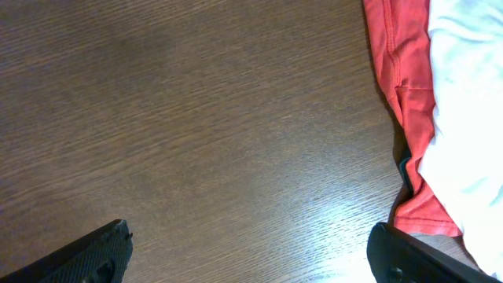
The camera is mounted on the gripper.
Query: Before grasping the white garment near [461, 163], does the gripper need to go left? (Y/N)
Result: N
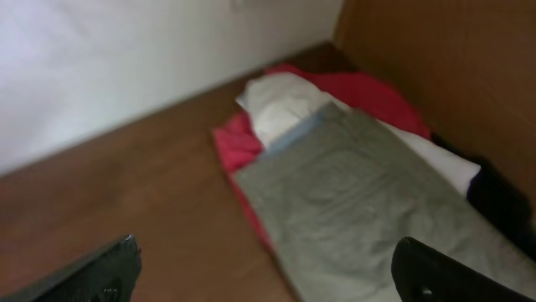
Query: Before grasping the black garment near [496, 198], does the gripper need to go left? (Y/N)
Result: N
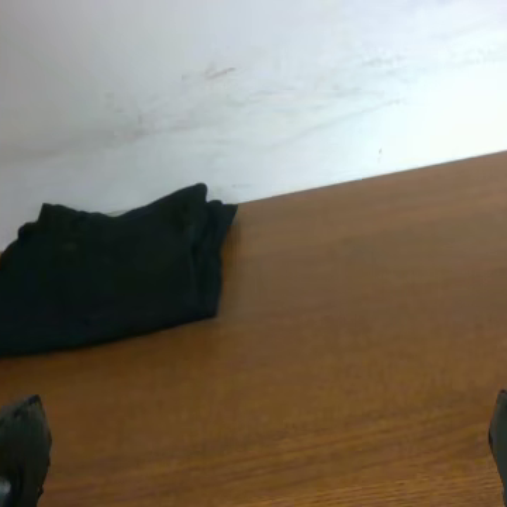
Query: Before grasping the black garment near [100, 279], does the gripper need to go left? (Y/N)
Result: Y
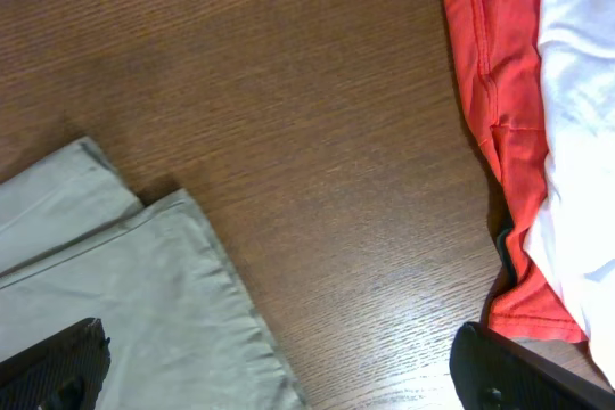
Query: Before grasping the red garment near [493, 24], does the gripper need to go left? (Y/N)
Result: N
